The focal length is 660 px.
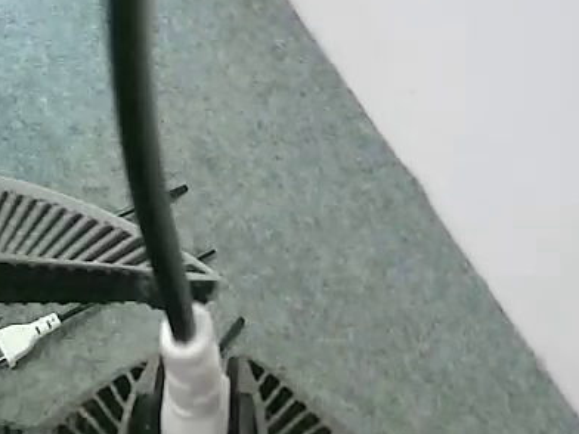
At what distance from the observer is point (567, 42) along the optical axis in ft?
1.646

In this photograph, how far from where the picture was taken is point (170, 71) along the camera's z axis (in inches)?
22.99

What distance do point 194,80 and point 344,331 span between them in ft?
0.849

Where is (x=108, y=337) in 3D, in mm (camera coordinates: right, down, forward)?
(-116, 77, 417)

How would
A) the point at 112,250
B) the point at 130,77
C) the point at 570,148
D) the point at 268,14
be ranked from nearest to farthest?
1. the point at 130,77
2. the point at 112,250
3. the point at 570,148
4. the point at 268,14

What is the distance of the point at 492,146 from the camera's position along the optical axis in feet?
1.851

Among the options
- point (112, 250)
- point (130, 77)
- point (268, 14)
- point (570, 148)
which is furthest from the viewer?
point (268, 14)

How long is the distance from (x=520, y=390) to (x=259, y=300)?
0.731ft

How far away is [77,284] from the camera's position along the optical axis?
0.515 ft

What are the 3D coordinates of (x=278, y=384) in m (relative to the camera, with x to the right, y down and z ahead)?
(-0.002, 0.031, 0.123)

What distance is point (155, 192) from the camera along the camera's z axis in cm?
8.9

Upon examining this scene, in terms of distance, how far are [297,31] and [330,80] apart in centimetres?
6.7

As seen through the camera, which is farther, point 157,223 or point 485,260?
point 485,260

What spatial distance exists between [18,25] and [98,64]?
0.070 metres

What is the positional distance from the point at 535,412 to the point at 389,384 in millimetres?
128

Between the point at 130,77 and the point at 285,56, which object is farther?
the point at 285,56

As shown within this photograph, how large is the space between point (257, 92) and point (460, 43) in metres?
0.177

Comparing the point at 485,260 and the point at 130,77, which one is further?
the point at 485,260

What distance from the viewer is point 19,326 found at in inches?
15.35

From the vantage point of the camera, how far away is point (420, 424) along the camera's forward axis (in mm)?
474

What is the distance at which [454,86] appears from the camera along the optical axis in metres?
0.584

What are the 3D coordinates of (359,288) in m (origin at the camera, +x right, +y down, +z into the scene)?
(0.055, 0.057, 0.527)

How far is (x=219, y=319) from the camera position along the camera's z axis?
1.500 feet
